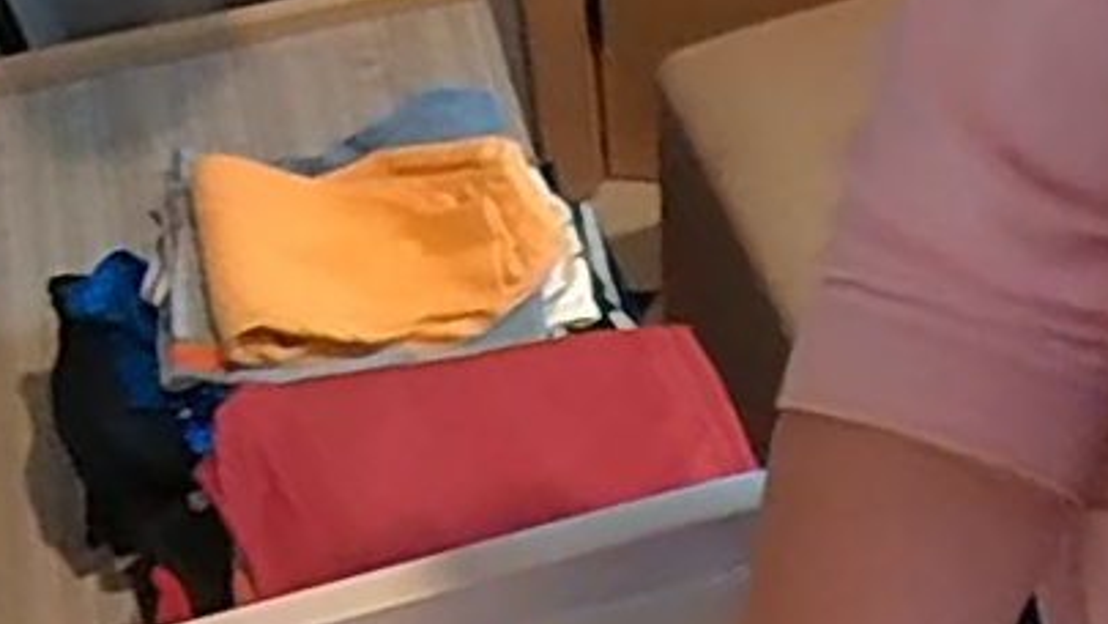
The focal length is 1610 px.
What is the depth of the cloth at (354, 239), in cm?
91.4
